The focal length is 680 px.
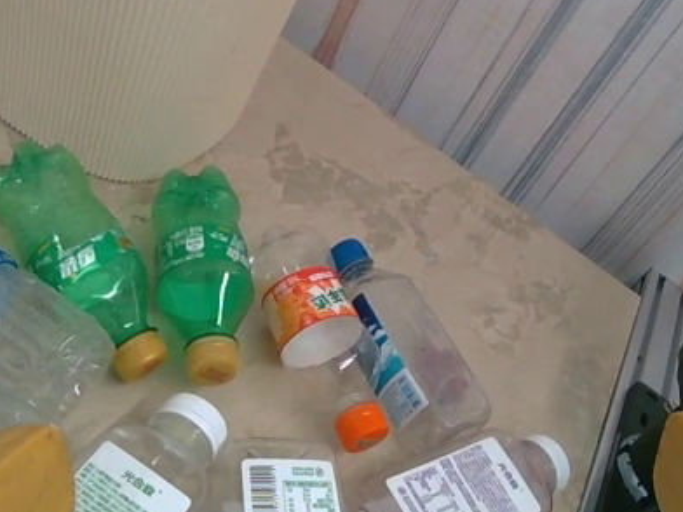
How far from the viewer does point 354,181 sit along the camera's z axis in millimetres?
654

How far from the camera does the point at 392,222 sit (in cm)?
63.4

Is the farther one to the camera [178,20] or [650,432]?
[650,432]

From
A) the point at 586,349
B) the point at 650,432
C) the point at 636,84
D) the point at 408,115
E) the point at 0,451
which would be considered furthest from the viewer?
the point at 408,115

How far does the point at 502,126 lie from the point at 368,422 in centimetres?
48.6

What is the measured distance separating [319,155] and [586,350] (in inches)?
12.11

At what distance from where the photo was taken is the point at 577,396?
0.573 meters

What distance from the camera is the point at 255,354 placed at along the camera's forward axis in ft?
1.520

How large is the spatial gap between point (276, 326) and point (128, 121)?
0.181 metres

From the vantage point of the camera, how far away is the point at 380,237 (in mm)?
611

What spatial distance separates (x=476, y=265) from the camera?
0.641 m

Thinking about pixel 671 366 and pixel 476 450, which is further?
pixel 671 366

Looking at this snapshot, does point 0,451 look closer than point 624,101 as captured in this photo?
Yes

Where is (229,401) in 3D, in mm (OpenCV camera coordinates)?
(-70, 90, 432)

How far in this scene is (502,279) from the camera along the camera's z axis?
0.642 metres

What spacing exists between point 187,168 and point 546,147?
16.70 inches

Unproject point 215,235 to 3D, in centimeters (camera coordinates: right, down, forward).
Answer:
(-8.1, -1.3, 43.9)

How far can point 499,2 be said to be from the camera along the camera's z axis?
2.393ft

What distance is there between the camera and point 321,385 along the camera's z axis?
468 mm

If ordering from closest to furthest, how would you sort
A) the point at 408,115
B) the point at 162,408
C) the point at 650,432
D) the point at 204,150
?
the point at 162,408 < the point at 650,432 < the point at 204,150 < the point at 408,115

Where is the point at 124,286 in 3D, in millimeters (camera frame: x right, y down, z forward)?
(-128, 18, 405)

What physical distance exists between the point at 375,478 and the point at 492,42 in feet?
1.757

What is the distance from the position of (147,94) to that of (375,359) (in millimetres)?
239
